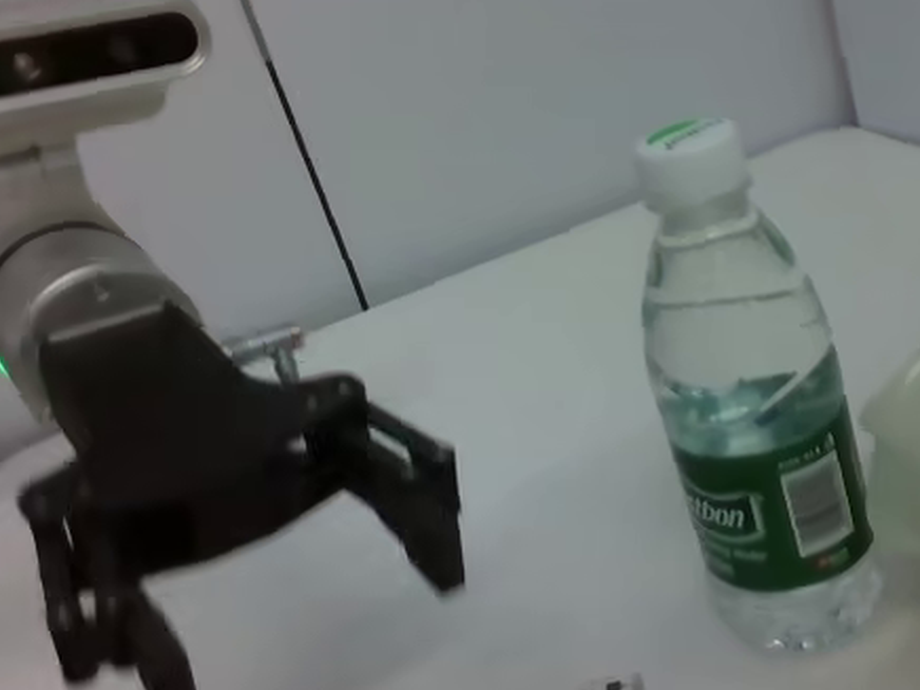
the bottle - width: 0.058 m
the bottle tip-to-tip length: 0.179 m
